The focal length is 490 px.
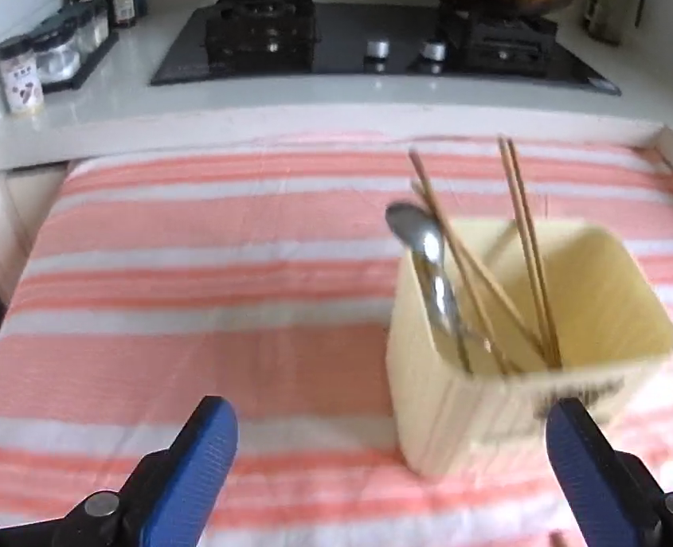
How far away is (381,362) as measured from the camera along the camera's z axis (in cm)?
38.1

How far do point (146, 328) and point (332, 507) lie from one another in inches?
8.45

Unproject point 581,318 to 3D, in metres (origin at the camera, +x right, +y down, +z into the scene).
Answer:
(0.183, 0.034, 0.338)

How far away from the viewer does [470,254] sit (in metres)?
0.307

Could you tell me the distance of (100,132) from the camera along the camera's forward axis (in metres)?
0.567

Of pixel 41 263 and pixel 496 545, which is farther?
pixel 41 263

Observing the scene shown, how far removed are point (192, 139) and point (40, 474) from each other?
0.433m

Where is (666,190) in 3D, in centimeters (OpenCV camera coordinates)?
(47.3, -12.2, 59.0)

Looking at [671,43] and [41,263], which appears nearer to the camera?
[41,263]

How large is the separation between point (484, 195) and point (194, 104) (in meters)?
0.376

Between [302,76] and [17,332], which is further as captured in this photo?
[302,76]

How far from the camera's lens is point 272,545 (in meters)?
0.278

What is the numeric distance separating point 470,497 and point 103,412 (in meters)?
0.275

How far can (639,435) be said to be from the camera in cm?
32.6

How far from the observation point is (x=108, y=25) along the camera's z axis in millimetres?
851

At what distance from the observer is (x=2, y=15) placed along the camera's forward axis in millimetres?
547

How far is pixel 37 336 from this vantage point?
38.3cm
